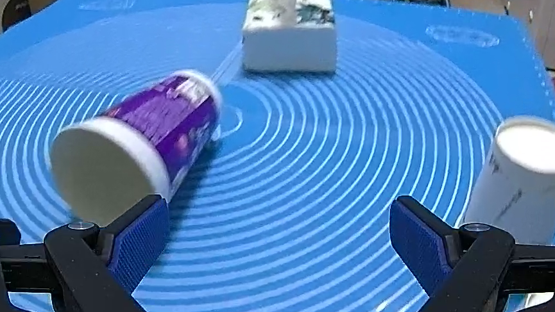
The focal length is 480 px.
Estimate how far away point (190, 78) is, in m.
0.34
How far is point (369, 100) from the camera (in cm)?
42.2
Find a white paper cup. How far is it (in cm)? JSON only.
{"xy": [521, 188], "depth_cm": 22.5}
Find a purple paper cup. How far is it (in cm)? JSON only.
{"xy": [140, 148], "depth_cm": 25.0}
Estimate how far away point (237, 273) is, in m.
0.26
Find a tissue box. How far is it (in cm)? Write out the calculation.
Location: (282, 35)
Edge pixels: (243, 27), (335, 27)
Span in the image = 335 − 243 = 92 px
True span ≈ 8.6 cm
Distance = focal length × true span ÷ span in the image = 480 × 8.6 ÷ 92 = 44.9 cm
